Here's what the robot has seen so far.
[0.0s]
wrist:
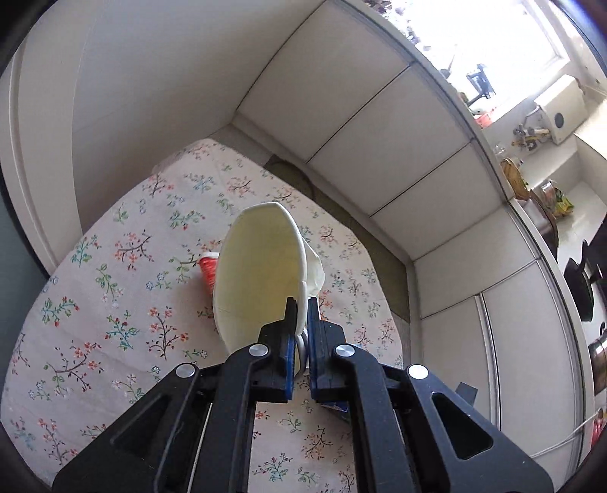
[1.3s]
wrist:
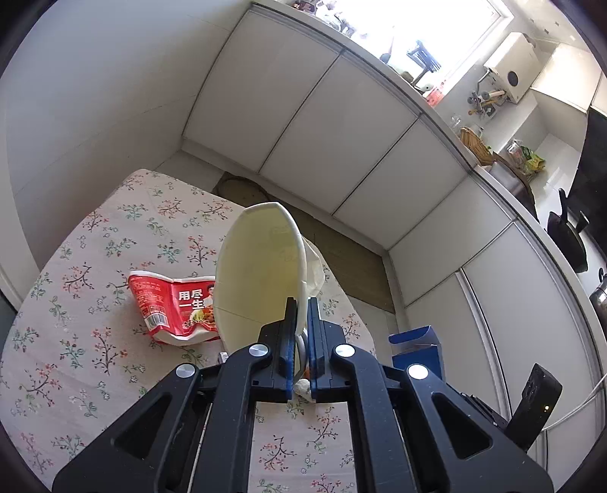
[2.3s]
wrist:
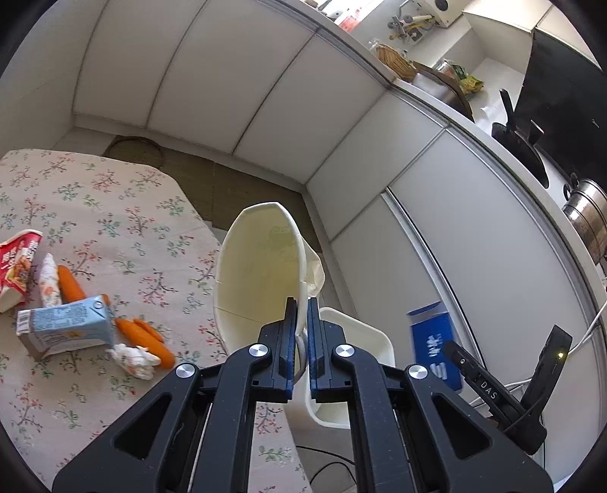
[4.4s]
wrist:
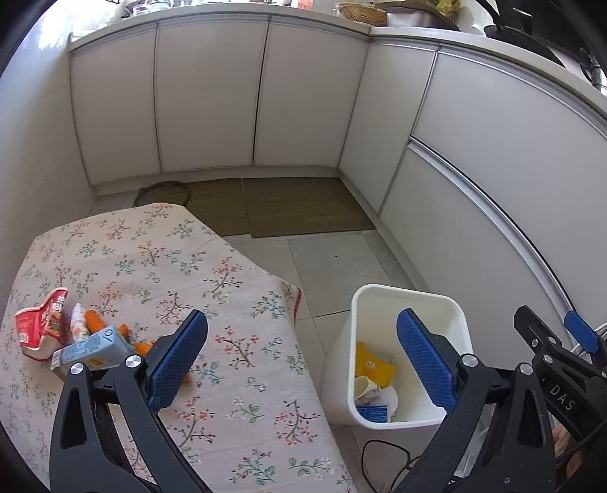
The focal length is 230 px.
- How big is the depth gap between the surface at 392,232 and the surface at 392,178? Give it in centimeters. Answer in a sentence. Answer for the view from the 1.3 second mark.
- Taking the surface at 392,178 as the reference, the surface at 392,232 is farther away by 20.4 centimeters.
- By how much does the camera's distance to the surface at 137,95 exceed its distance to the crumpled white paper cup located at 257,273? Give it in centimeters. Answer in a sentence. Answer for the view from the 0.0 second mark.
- Compared with the crumpled white paper cup located at 257,273, the surface at 137,95 is farther from the lens by 10.8 centimeters.
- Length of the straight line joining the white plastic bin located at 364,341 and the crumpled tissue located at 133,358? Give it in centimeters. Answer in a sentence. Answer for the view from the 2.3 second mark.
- The white plastic bin located at 364,341 and the crumpled tissue located at 133,358 are 44.7 centimeters apart.
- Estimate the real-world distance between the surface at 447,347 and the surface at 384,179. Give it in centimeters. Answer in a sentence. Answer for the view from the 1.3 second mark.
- The estimated distance from the surface at 384,179 to the surface at 447,347 is 74.3 centimeters.
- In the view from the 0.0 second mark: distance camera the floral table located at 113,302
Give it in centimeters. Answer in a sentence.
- From where the picture was taken, the floral table located at 113,302 is about 18.6 centimeters away.
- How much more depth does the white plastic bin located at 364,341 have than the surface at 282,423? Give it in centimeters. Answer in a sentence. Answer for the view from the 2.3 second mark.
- The extra depth of the white plastic bin located at 364,341 over the surface at 282,423 is 23.9 centimeters.
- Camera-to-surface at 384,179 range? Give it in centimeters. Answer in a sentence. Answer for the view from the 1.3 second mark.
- By my estimate, the surface at 384,179 is 95.8 centimeters from the camera.
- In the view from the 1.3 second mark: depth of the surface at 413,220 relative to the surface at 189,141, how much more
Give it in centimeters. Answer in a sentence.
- The range offset of the surface at 413,220 beyond the surface at 189,141 is 21.6 centimeters.
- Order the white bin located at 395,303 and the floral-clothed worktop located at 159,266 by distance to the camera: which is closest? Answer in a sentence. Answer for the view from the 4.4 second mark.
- Between the white bin located at 395,303 and the floral-clothed worktop located at 159,266, the one closer to the camera is the floral-clothed worktop.
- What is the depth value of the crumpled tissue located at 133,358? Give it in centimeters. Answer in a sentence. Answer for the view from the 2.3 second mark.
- The depth of the crumpled tissue located at 133,358 is 16.5 centimeters.
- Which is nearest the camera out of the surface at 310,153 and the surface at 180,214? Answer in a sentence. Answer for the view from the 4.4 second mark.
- Of the surface at 310,153 and the surface at 180,214, the camera is closer to the surface at 180,214.
